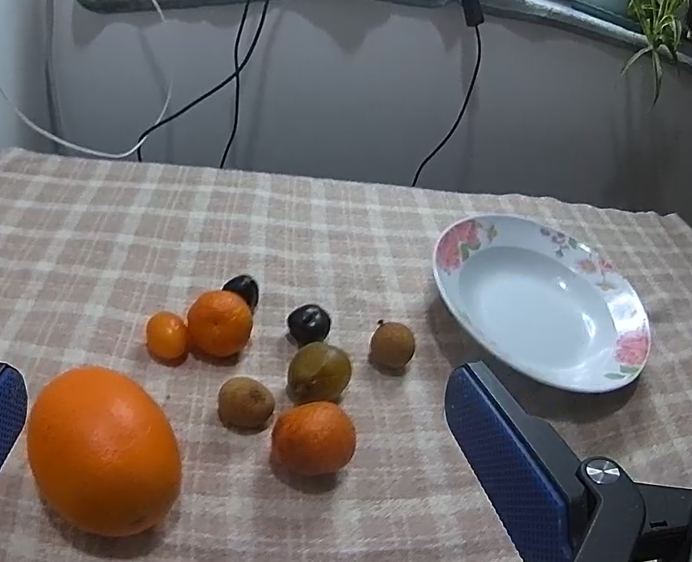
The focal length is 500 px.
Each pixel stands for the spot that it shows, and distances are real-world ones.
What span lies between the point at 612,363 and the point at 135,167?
0.420 metres

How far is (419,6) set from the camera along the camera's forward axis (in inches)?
19.75

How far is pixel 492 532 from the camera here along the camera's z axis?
0.726 feet

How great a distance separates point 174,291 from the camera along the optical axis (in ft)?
1.013

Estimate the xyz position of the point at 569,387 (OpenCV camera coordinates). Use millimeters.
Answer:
(132, 63, 266)

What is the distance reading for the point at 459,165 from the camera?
2.128 feet

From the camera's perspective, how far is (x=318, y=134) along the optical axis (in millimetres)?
594

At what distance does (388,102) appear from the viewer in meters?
0.578

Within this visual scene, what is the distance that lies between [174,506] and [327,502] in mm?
71

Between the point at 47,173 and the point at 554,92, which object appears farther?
the point at 554,92

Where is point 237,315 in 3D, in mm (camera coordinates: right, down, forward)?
(-59, 19, 269)

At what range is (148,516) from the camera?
169 millimetres

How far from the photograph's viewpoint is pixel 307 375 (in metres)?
0.253

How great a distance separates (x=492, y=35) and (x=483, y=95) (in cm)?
7.8

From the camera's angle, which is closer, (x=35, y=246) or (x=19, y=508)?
(x=19, y=508)

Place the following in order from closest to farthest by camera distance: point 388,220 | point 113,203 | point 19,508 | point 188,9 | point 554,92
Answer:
point 19,508, point 113,203, point 388,220, point 188,9, point 554,92

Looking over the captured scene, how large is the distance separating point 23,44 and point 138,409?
0.458 meters
